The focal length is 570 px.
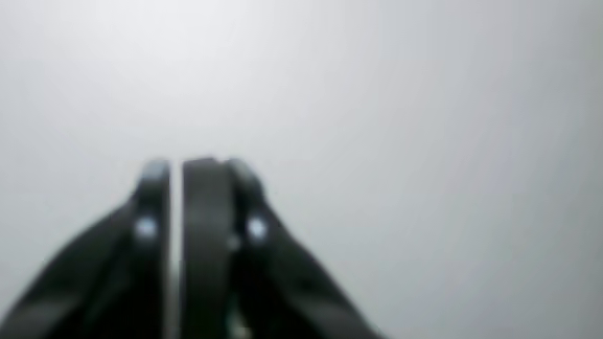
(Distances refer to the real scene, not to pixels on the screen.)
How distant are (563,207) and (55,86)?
0.156 metres

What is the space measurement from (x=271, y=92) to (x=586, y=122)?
0.098 metres

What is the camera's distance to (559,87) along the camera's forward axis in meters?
0.197

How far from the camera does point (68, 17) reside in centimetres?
16.6

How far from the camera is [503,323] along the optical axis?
178 mm

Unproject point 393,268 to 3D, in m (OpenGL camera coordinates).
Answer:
(0.026, -0.029, -0.173)

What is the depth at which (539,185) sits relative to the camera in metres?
0.189

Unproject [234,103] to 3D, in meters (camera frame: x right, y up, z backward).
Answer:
(-0.021, 0.020, -0.172)

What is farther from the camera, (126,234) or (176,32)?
(176,32)

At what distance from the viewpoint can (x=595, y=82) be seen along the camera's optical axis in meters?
0.200

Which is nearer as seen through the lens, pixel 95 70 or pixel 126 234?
pixel 126 234

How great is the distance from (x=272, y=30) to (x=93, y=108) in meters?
0.059

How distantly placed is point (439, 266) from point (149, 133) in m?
0.094

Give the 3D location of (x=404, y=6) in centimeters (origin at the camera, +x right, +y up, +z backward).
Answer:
(3.0, 4.9, -19.1)

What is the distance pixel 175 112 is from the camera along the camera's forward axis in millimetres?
167

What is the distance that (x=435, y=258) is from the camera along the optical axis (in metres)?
0.177

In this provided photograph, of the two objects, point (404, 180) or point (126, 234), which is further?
point (404, 180)

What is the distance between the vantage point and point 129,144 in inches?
6.38

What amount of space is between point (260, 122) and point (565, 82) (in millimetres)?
96

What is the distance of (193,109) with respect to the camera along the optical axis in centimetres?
16.9

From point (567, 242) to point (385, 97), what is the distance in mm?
70
